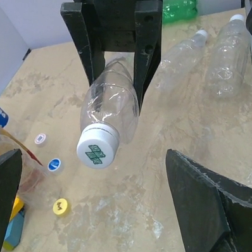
- In this picture, the blue cap near (54,164) is left of the gripper or right?
- Left
- Lateral offset direction of the yellow cap near (61,205) relative to the TCP: left or right?
- Left
- Tell me whether the jaws would still fall short of the blue cap near (54,164) once pushed 10 centimeters along their axis.
- Yep
